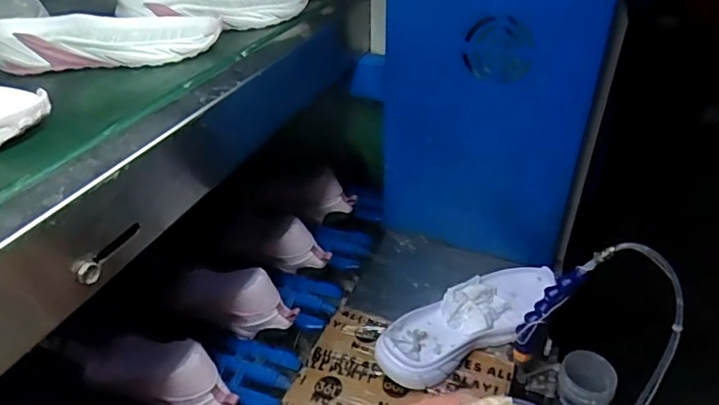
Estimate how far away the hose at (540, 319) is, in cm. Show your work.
Opposite edges: (579, 267), (515, 360)
Actual span ~ 14.1 cm
Span in the image = sqrt((579 - 515)**2 + (360 - 267)**2) = 113 px
Focal length ~ 520 px
Depth = focal length * actual span / span in the image = 520 * 14.1 / 113 = 64.9 cm
